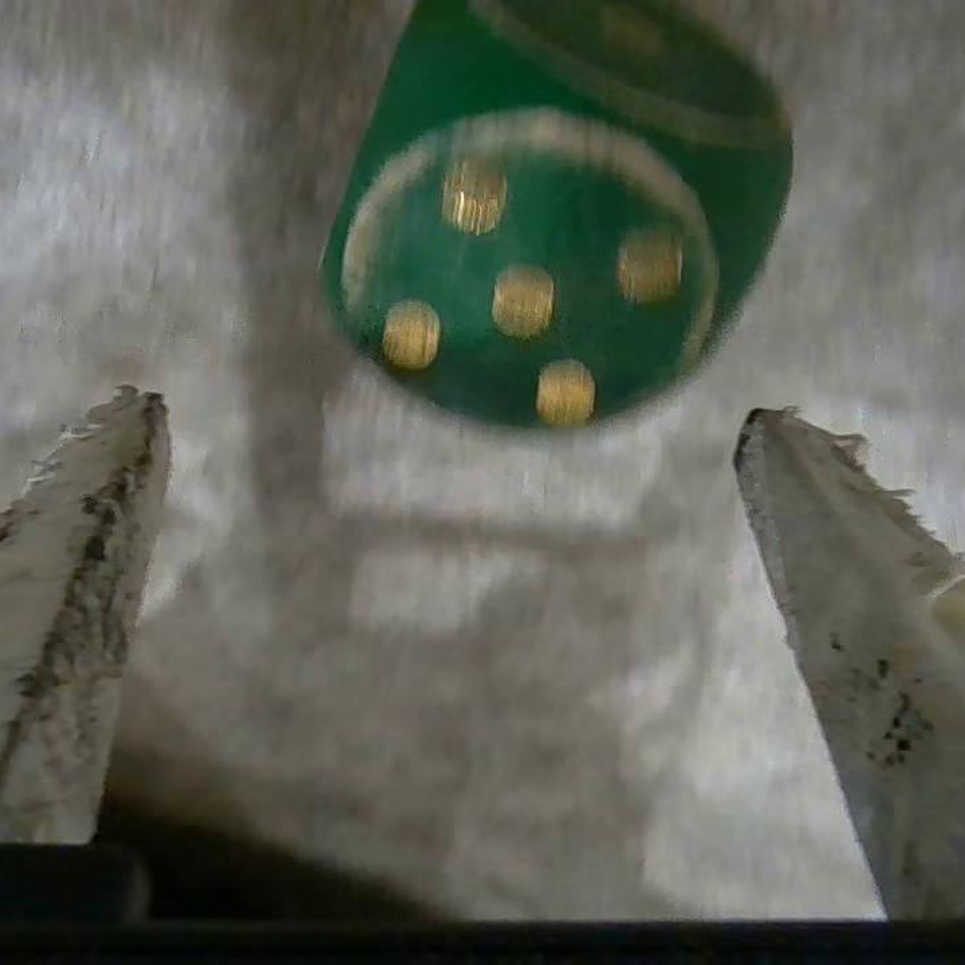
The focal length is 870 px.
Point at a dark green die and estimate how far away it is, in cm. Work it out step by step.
Position in the image: (555, 229)
Edge pixels: (365, 134), (755, 277)
Span in the image = sqrt((755 - 365)^2 + (277 - 134)^2) = 415 px
True span ≈ 4.9 cm
Depth = focal length * true span / span in the image = 870 * 4.9 / 415 = 10.3 cm
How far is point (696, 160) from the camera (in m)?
0.093
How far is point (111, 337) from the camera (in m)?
0.191
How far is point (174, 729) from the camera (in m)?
0.329
